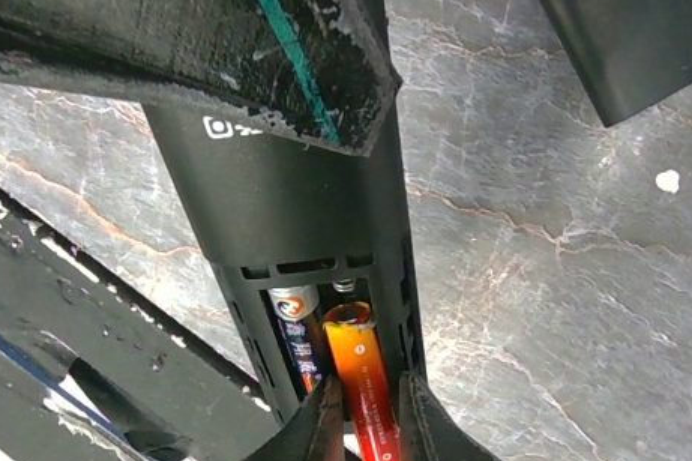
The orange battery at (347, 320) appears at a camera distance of 5 inches.
